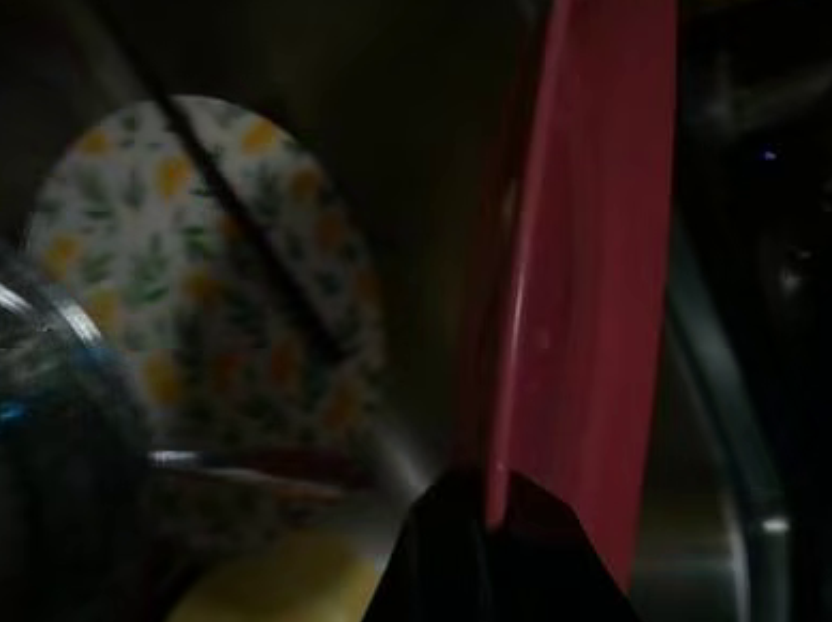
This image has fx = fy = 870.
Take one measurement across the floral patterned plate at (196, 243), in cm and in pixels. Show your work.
Actual size: about 17.5 cm
Endpoints: (111, 114), (333, 449)
Size in pixels = sqrt((333 - 111)^2 + (449 - 114)^2) = 402 px
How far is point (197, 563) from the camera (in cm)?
38.9
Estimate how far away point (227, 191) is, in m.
0.366
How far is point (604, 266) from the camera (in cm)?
21.5
